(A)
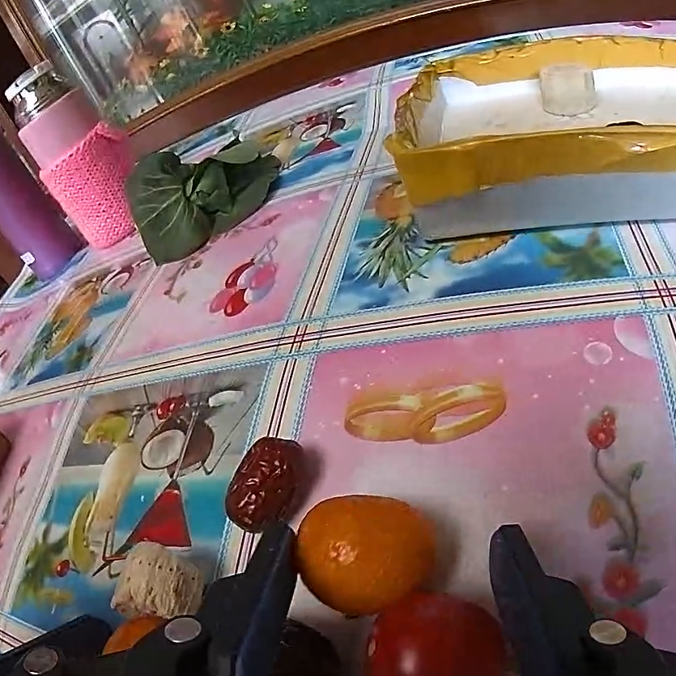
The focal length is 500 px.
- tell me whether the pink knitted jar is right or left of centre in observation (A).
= left
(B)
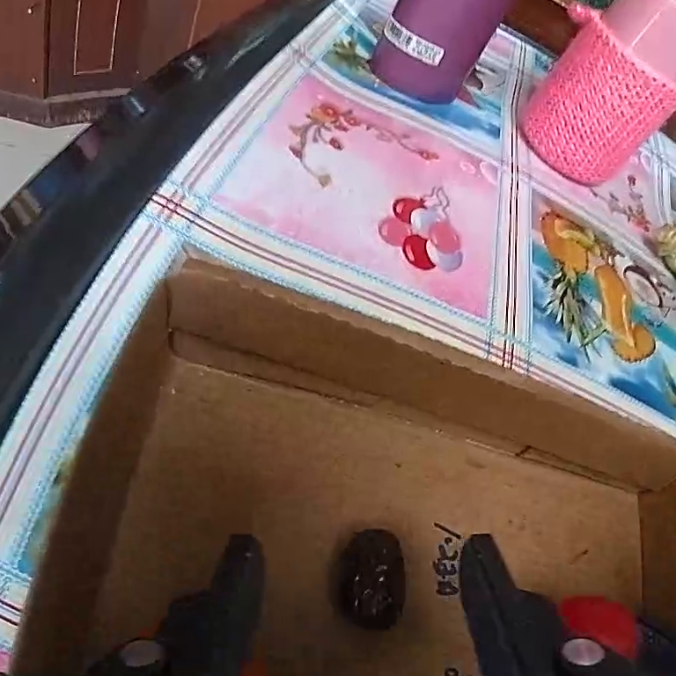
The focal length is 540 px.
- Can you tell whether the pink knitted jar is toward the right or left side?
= right
